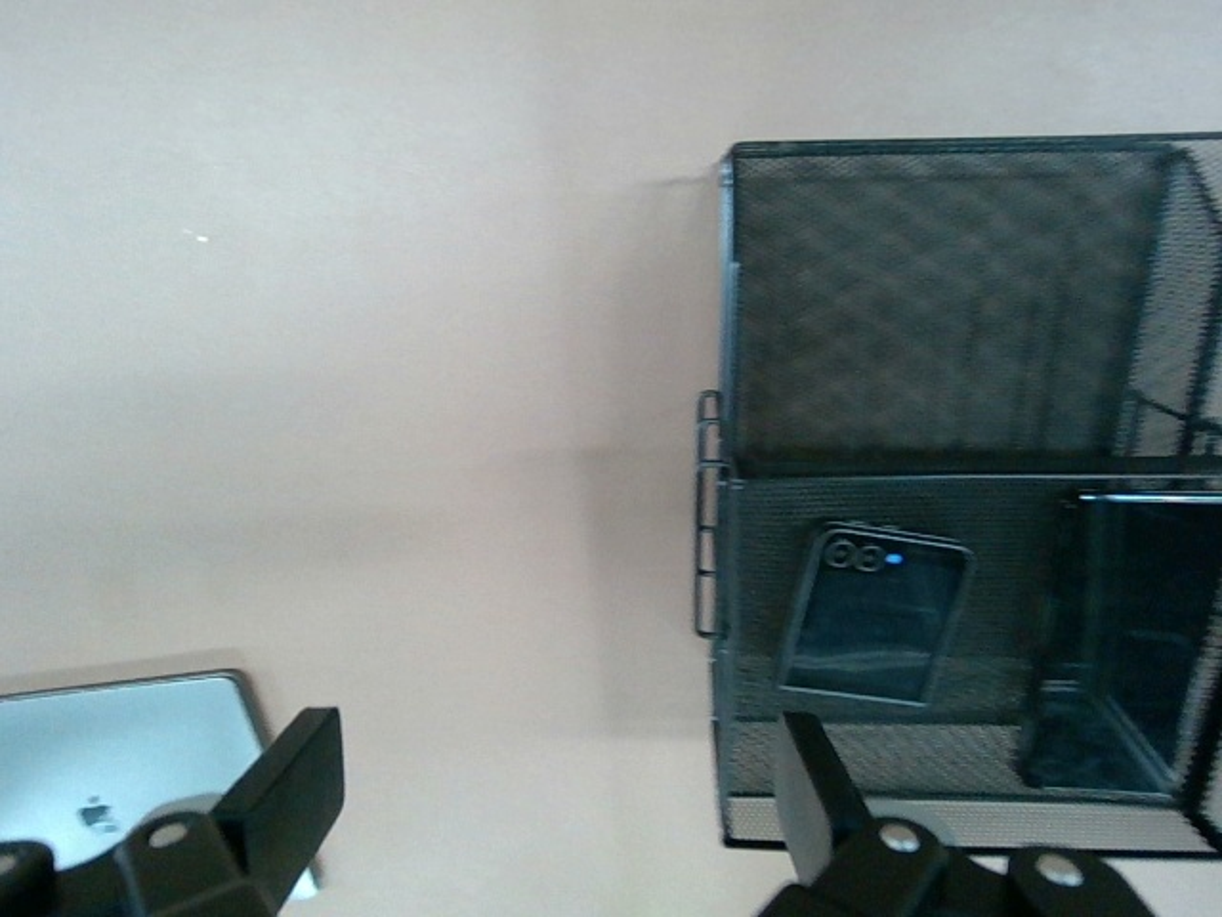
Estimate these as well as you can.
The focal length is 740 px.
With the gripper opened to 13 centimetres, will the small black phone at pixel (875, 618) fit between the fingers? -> yes
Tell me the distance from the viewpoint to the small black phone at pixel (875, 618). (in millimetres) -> 342 millimetres
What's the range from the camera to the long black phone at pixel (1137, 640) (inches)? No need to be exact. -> 13 inches
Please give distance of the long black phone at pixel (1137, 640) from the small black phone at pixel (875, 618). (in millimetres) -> 123 millimetres
